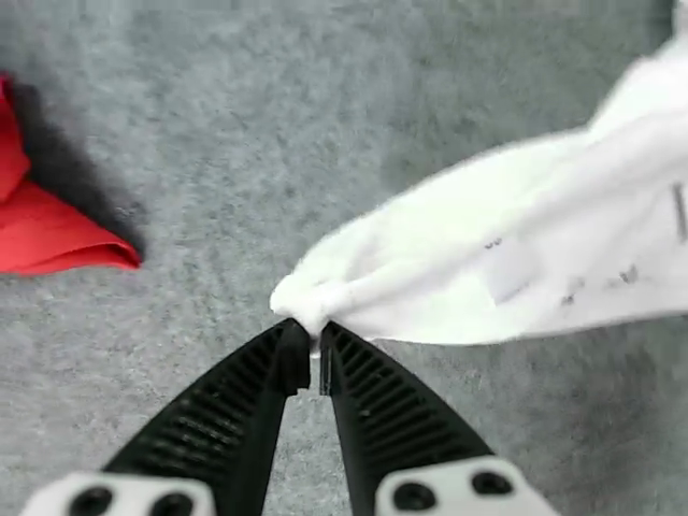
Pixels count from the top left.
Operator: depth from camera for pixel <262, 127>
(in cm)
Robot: 20.1 cm
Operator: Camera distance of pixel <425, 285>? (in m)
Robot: 0.159 m
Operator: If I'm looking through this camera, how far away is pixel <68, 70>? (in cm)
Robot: 19.7 cm
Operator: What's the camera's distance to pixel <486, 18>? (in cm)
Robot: 18.5 cm
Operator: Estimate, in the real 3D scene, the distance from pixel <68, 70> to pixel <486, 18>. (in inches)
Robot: 6.5 in
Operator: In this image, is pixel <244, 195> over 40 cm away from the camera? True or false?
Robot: False
